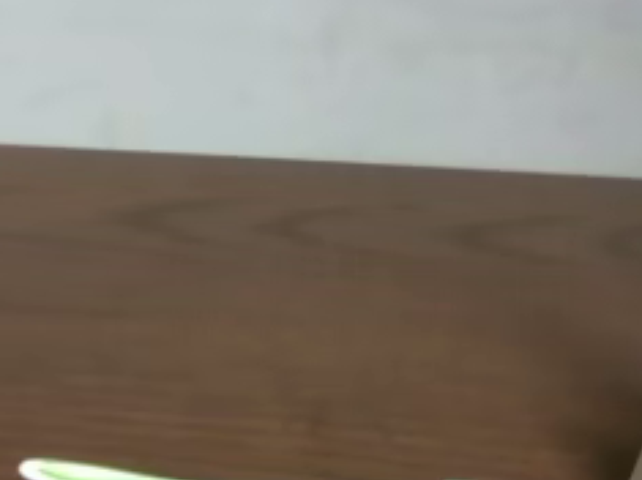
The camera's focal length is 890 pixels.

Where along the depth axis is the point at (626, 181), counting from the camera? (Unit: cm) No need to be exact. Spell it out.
sixty-five centimetres
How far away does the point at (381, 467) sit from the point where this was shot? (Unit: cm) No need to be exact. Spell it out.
thirty-six centimetres
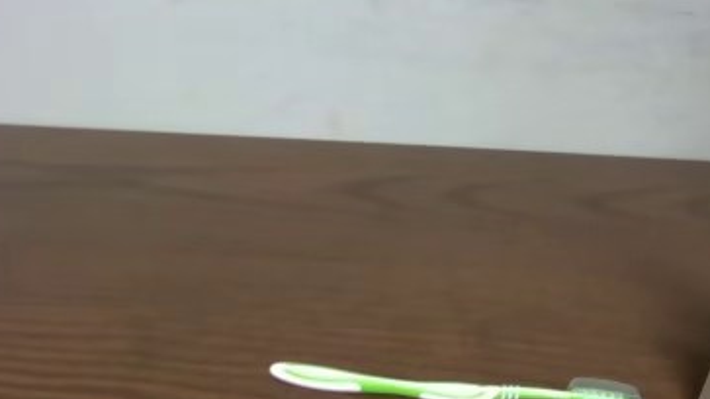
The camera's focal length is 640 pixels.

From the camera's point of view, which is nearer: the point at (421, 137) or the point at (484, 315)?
the point at (484, 315)
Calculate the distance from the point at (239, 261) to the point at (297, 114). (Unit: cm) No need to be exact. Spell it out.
twenty-one centimetres
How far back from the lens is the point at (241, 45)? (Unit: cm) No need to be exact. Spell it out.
fifty-nine centimetres
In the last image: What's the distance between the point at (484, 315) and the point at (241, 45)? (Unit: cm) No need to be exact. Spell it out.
thirty-four centimetres
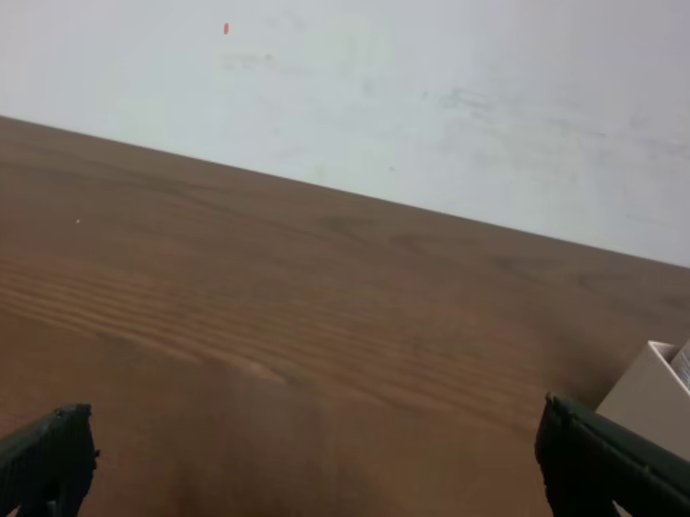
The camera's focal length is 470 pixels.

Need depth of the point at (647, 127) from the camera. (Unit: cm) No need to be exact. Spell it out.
fifty-six centimetres
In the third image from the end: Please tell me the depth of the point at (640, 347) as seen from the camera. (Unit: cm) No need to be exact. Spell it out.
forty-six centimetres
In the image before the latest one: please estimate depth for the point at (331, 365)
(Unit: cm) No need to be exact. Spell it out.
thirty-five centimetres
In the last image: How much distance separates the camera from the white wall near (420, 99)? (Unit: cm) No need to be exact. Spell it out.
fifty-six centimetres
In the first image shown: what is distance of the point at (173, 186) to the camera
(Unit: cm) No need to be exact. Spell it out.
fifty-seven centimetres
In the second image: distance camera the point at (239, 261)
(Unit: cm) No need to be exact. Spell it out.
forty-five centimetres
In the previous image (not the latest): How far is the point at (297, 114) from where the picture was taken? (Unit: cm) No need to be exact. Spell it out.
sixty-two centimetres
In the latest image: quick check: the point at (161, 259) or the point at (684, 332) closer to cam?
the point at (161, 259)
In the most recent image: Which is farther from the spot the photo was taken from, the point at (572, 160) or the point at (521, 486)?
the point at (572, 160)
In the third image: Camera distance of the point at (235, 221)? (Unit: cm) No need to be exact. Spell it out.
forty-nine centimetres
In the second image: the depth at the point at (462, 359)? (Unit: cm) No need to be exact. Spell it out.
thirty-six centimetres
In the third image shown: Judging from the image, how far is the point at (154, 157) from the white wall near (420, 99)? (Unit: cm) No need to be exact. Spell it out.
thirty-four centimetres
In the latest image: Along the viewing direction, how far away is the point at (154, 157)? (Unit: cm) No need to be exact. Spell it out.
fifty-nine centimetres
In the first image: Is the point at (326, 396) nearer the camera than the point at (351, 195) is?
yes
